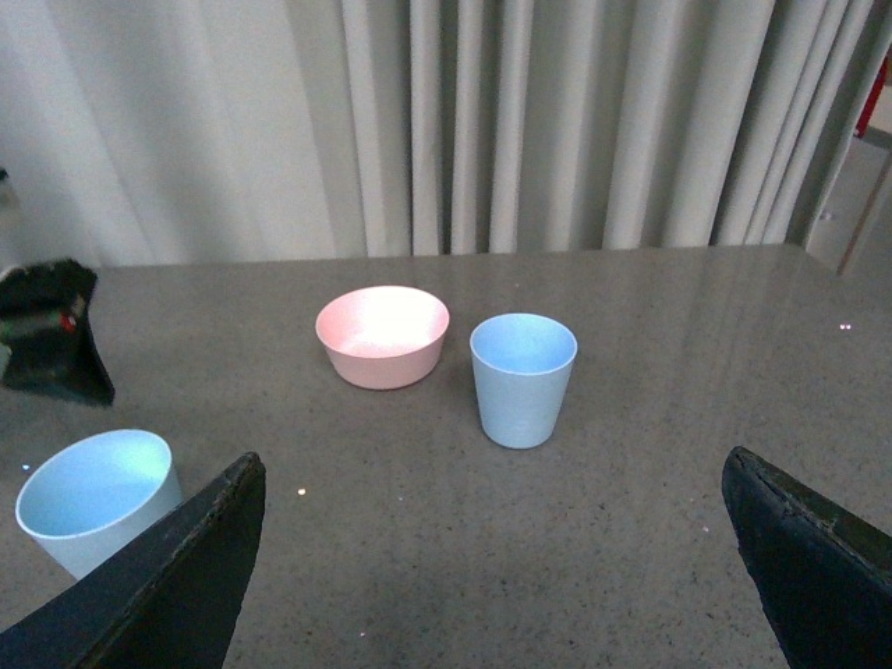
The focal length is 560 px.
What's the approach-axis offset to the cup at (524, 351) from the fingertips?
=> To be level with the cup at (524, 351), the gripper must still advance 30.7 cm.
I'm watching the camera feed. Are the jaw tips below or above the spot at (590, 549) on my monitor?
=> In the shot, the jaw tips are above the spot at (590, 549).
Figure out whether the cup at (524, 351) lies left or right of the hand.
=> To bring the tool in line with the cup at (524, 351), nudge it right.
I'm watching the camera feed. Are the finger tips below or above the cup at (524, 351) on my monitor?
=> In the image, the finger tips are below the cup at (524, 351).
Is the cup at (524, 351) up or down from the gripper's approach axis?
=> To aim directly at the cup at (524, 351), the end effector must shift, in its own frame, down.
